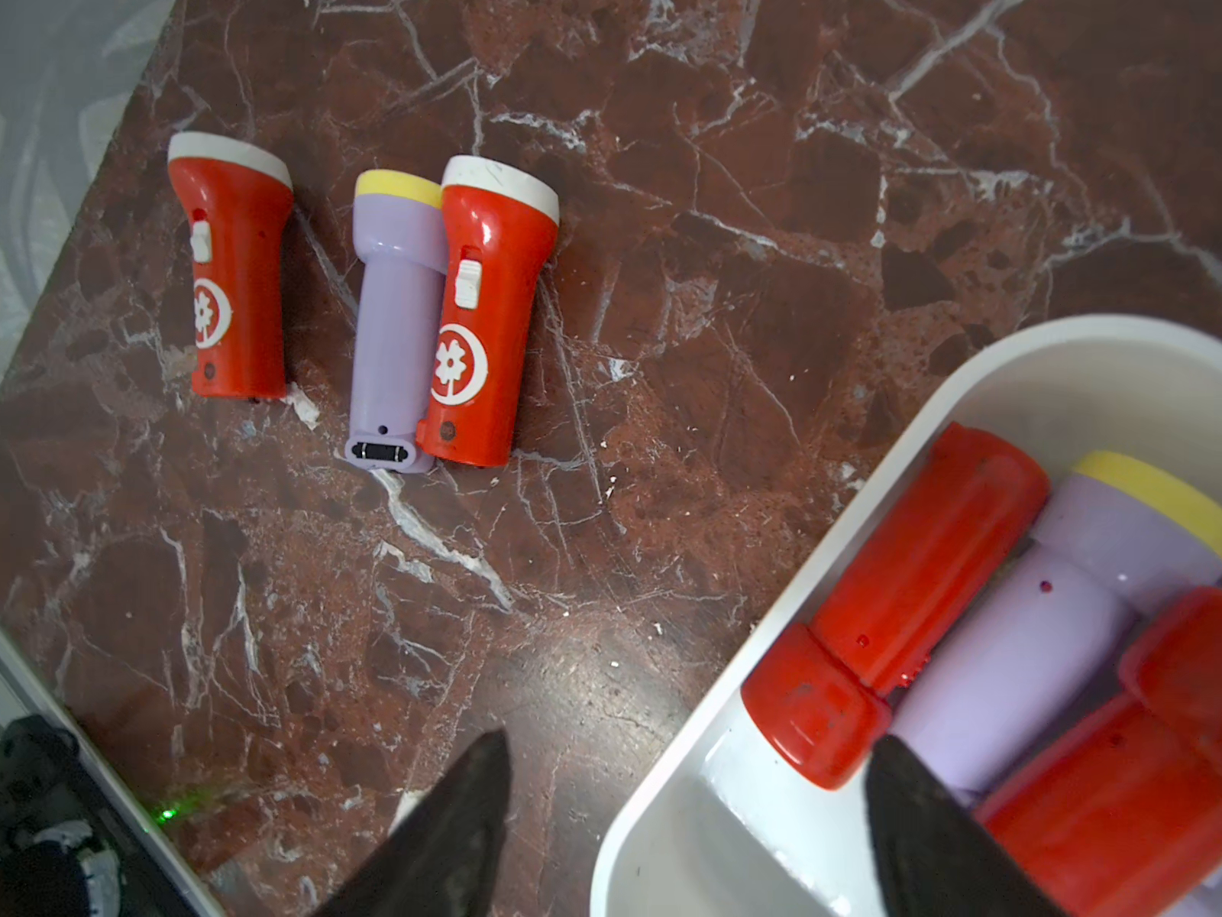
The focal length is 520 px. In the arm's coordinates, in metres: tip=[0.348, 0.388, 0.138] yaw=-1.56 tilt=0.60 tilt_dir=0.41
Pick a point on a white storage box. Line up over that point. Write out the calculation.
White storage box: at (728, 838)
Going straight down, the gripper lands at: (736, 664)
Offset right in the picture ≈ -0.014 m
Offset up in the picture ≈ -0.084 m
Picture right, in the arm's axes = (cos(yaw), sin(yaw)) = (cos(-1.56), sin(-1.56)) = (0.011, -1.000)
Picture up, in the arm's axes = (-sin(yaw), cos(yaw)) = (1.000, 0.011)
Move = offset right × picture right + offset up × picture up = -0.014 × (0.011, -1.000) + (-0.084) × (1.000, 0.011) = (-0.084, 0.013) m
New position = tip + move = (0.348, 0.388) + (-0.084, 0.013) = (0.264, 0.401) m
Length of the move = √((-0.084)² + 0.013²) = 0.085 m
Lined up already (within 0.02 m)? 0.085 ≥ 0.02, so no
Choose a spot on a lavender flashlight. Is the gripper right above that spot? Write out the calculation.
Lavender flashlight: at (402, 250)
Going straight down, the gripper lands at: (736, 664)
Offset right in the picture ≈ -0.147 m
Offset up in the picture ≈ 0.145 m
Picture right, in the arm's axes = (cos(yaw), sin(yaw)) = (cos(-1.56), sin(-1.56)) = (0.011, -1.000)
Picture up, in the arm's axes = (-sin(yaw), cos(yaw)) = (1.000, 0.011)
Move = offset right × picture right + offset up × picture up = -0.147 × (0.011, -1.000) + 0.145 × (1.000, 0.011) = (0.143, 0.149) m
New position = tip + move = (0.348, 0.388) + (0.143, 0.149) = (0.491, 0.537) m
Length of the move = √(0.143² + 0.149²) = 0.207 m
Lined up (within 0.02 m)? 0.207 ≥ 0.02, so no
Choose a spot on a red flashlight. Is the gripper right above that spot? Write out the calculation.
Red flashlight: at (229, 179)
Going straight down, the gripper lands at: (736, 664)
Offset right in the picture ≈ -0.249 m
Offset up in the picture ≈ 0.189 m
Picture right, in the arm's axes = (cos(yaw), sin(yaw)) = (cos(-1.56), sin(-1.56)) = (0.011, -1.000)
Picture up, in the arm's axes = (-sin(yaw), cos(yaw)) = (1.000, 0.011)
Move = offset right × picture right + offset up × picture up = -0.249 × (0.011, -1.000) + 0.189 × (1.000, 0.011) = (0.186, 0.251) m
New position = tip + move = (0.348, 0.388) + (0.186, 0.251) = (0.534, 0.639) m
Length of the move = √(0.186² + 0.251²) = 0.312 m
Lined up (within 0.02 m)? 0.312 ≥ 0.02, so no
